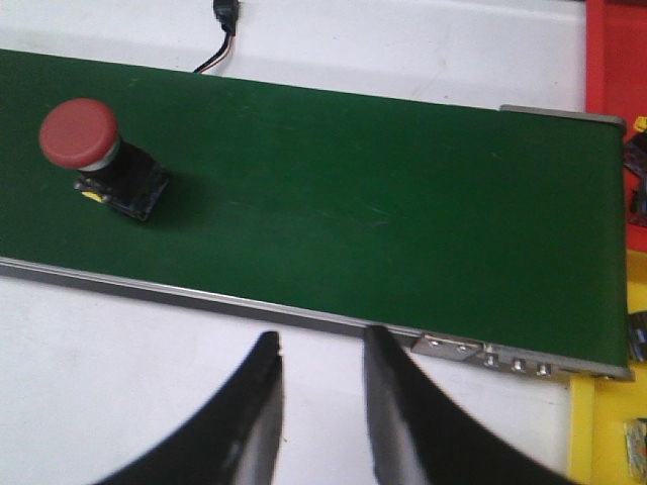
**Check whether the red button sits less than 20in away from the jaw tips. Answer yes or no.**
yes

